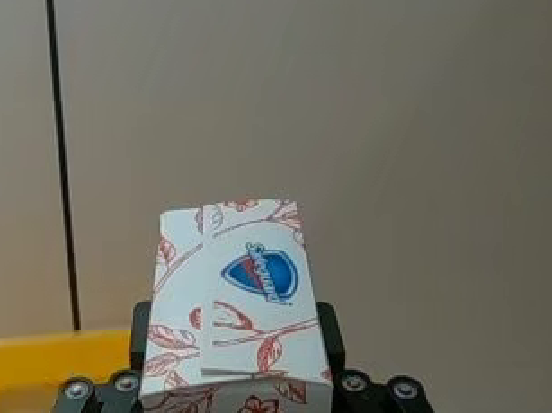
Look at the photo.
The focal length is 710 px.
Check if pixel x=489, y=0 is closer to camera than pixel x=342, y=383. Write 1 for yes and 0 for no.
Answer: 0
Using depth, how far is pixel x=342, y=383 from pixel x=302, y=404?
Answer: The vector from pixel x=342, y=383 to pixel x=302, y=404 has a length of 0.017 m.
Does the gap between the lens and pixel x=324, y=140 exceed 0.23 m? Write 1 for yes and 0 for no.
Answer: 1
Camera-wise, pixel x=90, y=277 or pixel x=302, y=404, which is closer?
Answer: Of pixel x=90, y=277 and pixel x=302, y=404, the one in front from the camera's view is pixel x=302, y=404.
